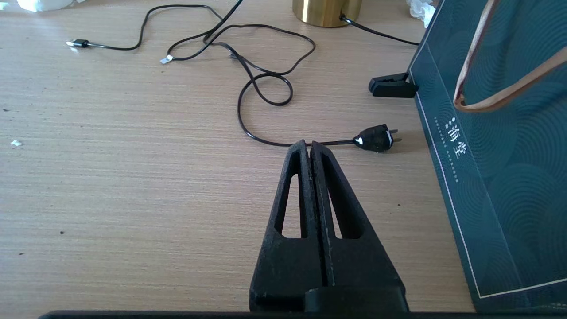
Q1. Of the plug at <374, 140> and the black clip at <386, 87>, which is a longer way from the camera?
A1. The black clip.

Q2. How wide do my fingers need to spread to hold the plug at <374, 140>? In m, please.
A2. About 0.035 metres.

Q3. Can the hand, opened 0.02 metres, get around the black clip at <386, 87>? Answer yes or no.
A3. no

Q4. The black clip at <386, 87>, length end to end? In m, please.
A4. It measures roughly 0.069 metres.

